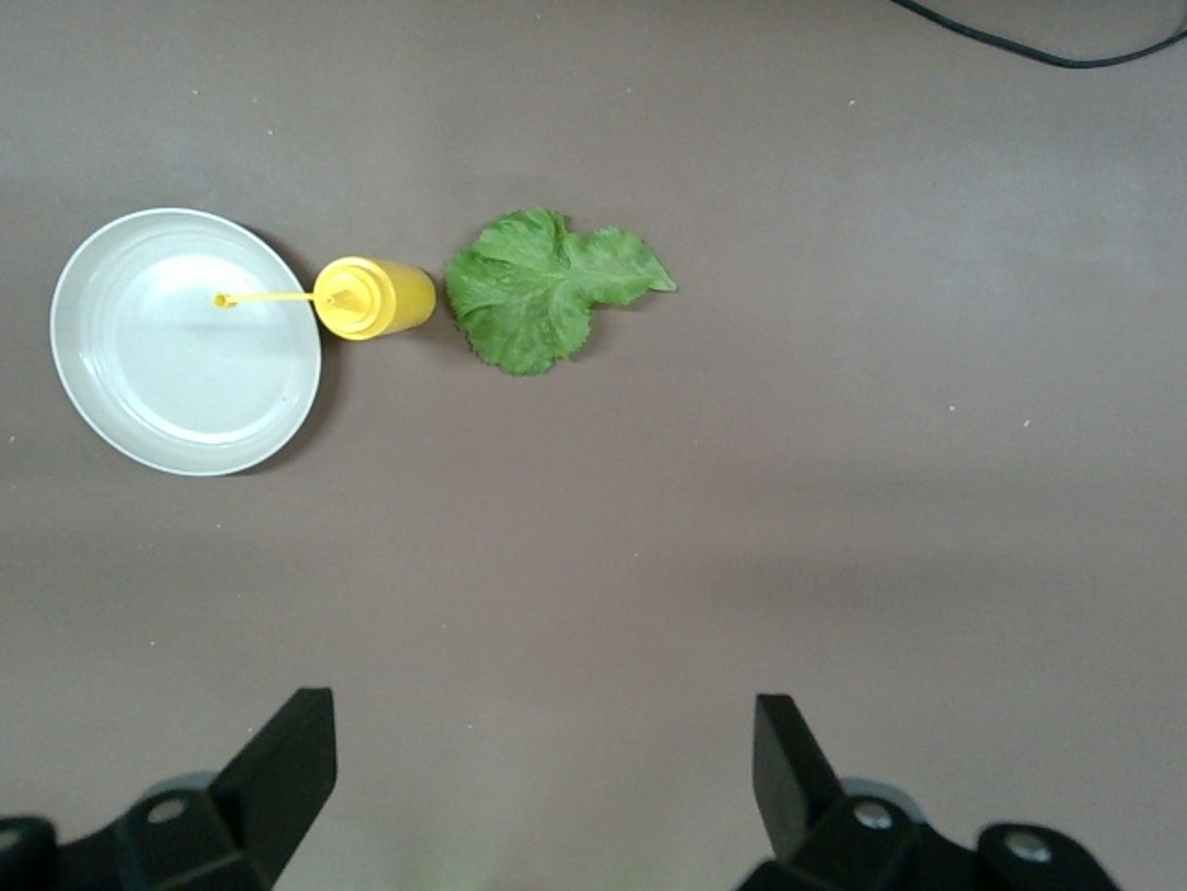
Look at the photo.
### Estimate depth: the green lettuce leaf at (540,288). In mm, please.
541 mm

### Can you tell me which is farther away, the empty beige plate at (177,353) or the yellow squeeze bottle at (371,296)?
The empty beige plate

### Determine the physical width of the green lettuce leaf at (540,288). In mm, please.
143 mm

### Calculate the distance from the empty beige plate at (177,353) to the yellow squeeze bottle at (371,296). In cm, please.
24.7 cm

